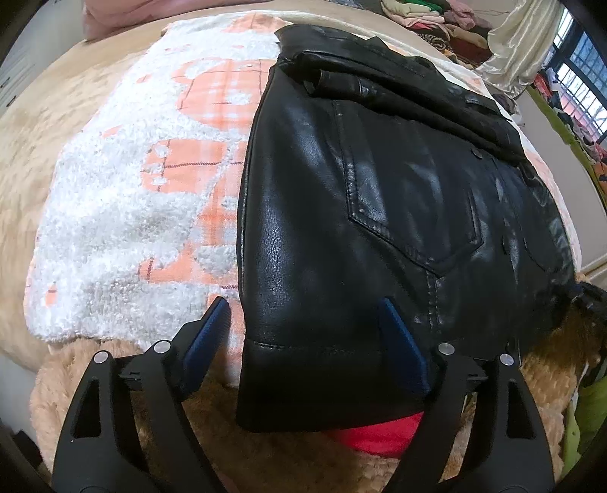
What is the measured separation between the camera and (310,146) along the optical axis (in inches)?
5.49

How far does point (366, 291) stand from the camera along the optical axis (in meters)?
0.115

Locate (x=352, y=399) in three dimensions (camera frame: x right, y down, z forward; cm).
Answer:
(2.3, 7.4, 9.0)

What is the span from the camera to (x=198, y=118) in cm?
15.2

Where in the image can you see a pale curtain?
(523, 45)

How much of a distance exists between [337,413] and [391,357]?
38 mm

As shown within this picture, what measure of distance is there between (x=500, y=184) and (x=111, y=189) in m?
0.369

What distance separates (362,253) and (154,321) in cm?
11.4

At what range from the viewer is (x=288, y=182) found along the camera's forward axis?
0.123m

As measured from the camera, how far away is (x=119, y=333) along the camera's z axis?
85mm

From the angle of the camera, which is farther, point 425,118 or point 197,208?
point 425,118

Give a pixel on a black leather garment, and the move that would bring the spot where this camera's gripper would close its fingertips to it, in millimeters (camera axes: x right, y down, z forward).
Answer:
(360, 182), offset (37, -72, 10)

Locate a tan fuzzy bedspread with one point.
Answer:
[311, 462]

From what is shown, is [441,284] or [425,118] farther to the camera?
[425,118]

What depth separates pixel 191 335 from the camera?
0.078 meters

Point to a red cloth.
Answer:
(379,435)

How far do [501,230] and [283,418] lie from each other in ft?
0.774

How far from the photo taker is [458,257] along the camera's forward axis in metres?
0.140

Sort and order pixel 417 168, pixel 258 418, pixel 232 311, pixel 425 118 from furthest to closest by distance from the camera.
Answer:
pixel 425 118, pixel 417 168, pixel 232 311, pixel 258 418

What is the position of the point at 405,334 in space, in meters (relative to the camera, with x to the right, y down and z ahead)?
(0.041, 0.037, 0.081)

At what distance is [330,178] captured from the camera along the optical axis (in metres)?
0.135
